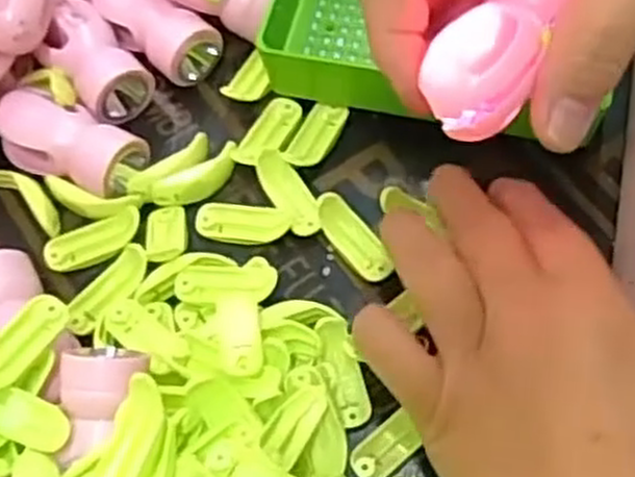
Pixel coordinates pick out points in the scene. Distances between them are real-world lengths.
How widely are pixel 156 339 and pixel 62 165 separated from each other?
0.088m

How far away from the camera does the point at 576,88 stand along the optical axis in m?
0.232

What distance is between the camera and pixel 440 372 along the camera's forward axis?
0.265 meters

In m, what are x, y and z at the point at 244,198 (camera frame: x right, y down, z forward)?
(-0.031, -0.017, 0.363)

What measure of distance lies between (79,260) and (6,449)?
0.088 m

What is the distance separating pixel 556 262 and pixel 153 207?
17.4 centimetres

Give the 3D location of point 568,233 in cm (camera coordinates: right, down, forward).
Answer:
(9.1, -0.2, 28.9)

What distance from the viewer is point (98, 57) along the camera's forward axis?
36.9 cm

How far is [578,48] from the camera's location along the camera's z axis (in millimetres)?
228

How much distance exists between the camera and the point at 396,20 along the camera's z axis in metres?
0.250

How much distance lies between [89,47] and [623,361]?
10.23 inches

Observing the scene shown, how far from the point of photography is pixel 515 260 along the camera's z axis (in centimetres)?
27.7

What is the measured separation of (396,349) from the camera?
0.271 m

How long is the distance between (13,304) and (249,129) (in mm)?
125

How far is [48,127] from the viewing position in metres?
0.354

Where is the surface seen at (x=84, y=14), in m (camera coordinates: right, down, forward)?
(-0.102, -0.099, 0.379)

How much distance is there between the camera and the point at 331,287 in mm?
340
